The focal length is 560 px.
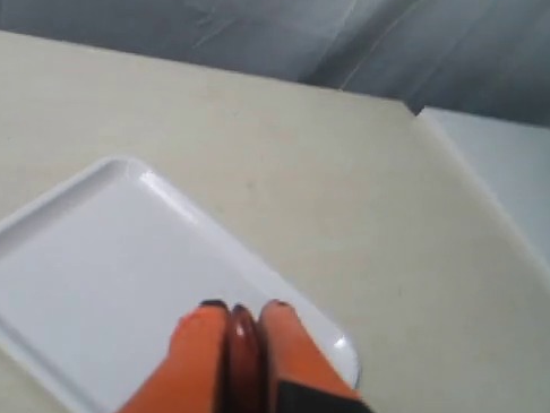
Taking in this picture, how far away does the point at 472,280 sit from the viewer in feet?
2.159

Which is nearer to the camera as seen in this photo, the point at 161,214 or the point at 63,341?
the point at 63,341

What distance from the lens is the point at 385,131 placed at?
802 millimetres

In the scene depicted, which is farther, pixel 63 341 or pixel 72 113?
pixel 72 113

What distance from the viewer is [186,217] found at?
0.450m

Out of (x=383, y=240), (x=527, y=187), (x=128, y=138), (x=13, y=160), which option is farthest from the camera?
(x=527, y=187)

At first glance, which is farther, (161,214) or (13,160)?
(161,214)

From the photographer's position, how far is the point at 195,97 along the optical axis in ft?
1.913

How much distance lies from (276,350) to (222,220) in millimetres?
390

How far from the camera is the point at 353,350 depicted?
1.480ft

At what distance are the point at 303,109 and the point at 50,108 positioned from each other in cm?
34.4

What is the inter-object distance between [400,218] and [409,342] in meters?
0.181

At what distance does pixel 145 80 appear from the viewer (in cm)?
55.3

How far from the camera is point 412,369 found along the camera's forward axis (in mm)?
495

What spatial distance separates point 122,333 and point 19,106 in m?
0.207

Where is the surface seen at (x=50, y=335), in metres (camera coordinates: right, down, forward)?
(-0.132, 0.076, 0.324)

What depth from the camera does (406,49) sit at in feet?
3.103

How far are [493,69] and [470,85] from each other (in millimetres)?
52

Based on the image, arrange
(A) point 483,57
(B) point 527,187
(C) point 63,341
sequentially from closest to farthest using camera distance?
(C) point 63,341 < (B) point 527,187 < (A) point 483,57

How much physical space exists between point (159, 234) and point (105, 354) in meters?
0.111

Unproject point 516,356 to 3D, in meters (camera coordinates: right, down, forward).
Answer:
(0.249, 0.155, 0.603)

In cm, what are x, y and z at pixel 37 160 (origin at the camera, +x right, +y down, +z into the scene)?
(-17.7, -3.5, 40.6)

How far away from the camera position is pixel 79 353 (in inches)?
12.86
